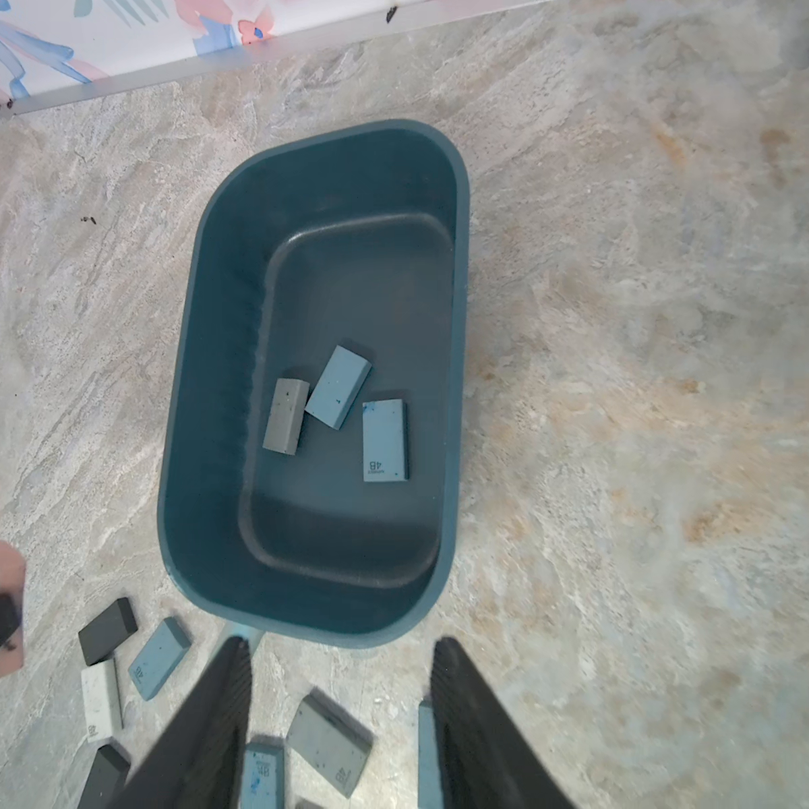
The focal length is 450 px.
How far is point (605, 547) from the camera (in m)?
0.22
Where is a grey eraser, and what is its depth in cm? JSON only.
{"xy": [290, 389], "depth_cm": 29.0}
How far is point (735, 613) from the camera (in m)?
0.20
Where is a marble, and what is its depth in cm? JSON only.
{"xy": [731, 602], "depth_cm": 20.1}
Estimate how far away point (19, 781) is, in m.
0.34
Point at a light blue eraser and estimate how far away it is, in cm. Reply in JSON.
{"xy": [384, 414], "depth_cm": 26.6}
